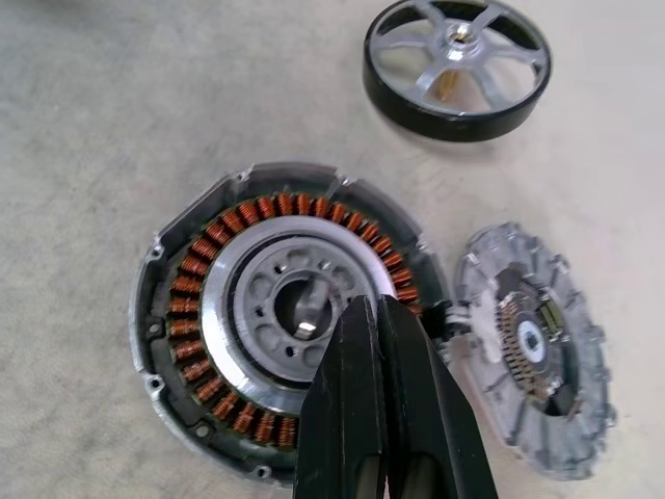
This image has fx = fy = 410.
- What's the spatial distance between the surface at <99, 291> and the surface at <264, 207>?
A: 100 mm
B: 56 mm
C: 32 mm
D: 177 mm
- B
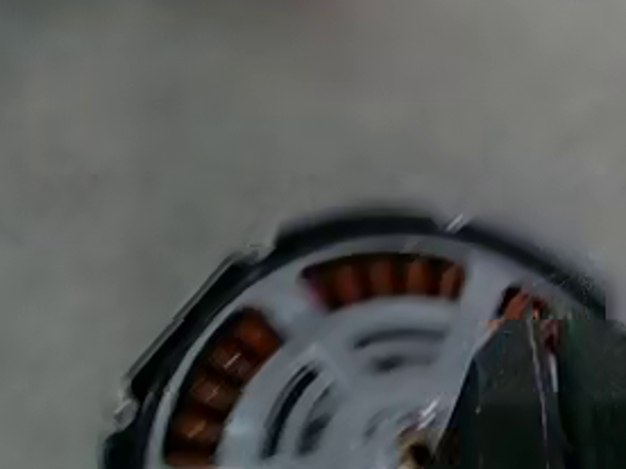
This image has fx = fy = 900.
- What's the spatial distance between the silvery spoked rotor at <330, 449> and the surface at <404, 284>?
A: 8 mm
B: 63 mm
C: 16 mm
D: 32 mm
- D
